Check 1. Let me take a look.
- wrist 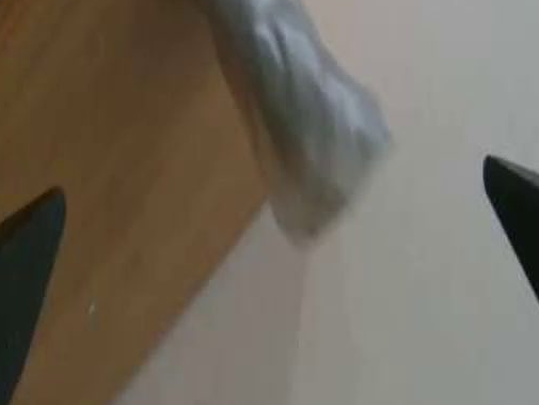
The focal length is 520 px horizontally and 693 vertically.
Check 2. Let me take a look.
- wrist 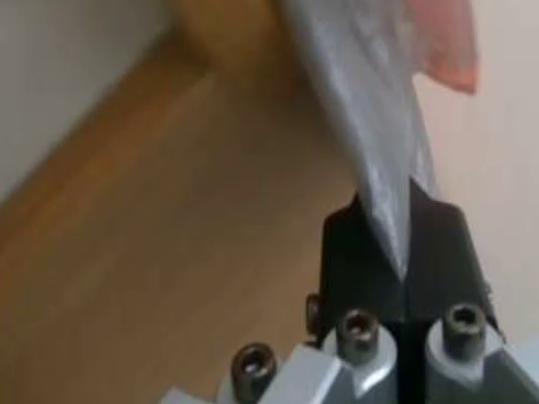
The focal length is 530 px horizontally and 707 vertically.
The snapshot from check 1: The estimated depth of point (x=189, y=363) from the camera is 471 millimetres.
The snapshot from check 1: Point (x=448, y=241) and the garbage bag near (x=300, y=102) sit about 305 millimetres from each other.
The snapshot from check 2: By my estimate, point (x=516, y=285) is 366 millimetres from the camera.
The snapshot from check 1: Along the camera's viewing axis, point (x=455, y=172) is 421 millimetres out.
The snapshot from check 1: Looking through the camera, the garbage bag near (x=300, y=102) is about 147 millimetres away.
